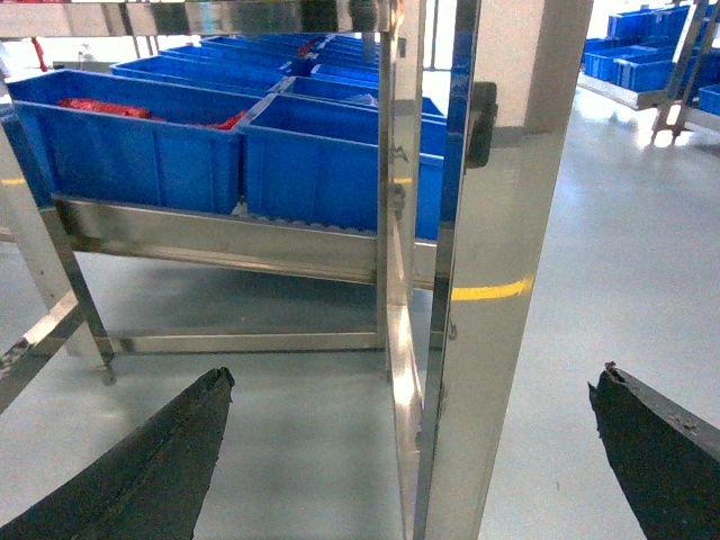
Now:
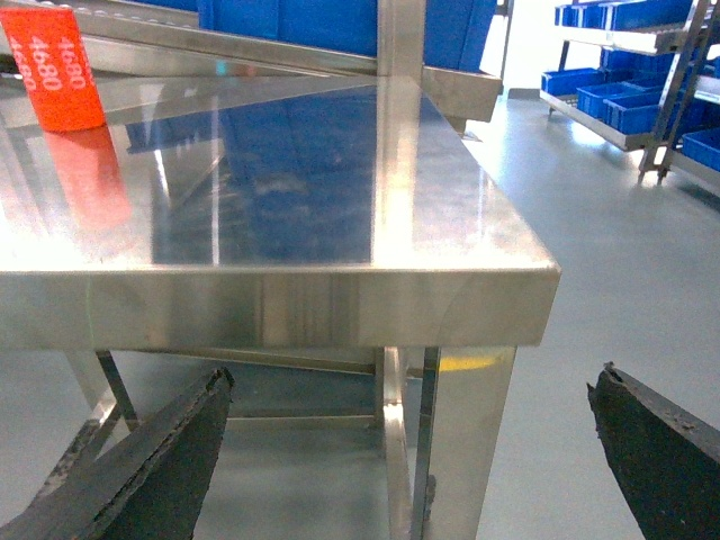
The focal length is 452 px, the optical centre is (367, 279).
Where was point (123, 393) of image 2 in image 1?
[89, 304]
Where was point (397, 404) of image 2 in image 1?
[403, 306]
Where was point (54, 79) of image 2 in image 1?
out of view
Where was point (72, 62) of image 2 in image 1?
out of view
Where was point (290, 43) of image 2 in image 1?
out of view
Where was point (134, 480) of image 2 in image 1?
on the gripper
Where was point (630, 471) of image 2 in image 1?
on the gripper
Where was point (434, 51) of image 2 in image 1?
out of view
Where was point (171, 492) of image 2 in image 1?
on the gripper
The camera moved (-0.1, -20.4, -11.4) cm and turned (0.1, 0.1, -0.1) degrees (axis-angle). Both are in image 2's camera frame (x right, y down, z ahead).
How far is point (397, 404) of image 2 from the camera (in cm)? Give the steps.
Same point in image 1: (403, 306)
Lens distortion: small
With the camera's turn undone = (403, 306) rotated by (-0.1, -0.1, 0.1) degrees = (402, 307)
Parallax in y = 307 - 404 = -97 px
Pixels from centre = 307 - 279 = 28 px
Depth = (focal length * move down - pixels from centre * move ahead) / parallax = (452 * (-20.4) - 28 * (-11.4)) / (-97) = (-9220.8 - (-319.2)) / (-97) = -8901.6 / (-97) = 91.8 cm
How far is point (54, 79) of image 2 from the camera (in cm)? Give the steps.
Same point in image 1: out of view, so can't triangulate
Depth by eye: about 34.7 cm
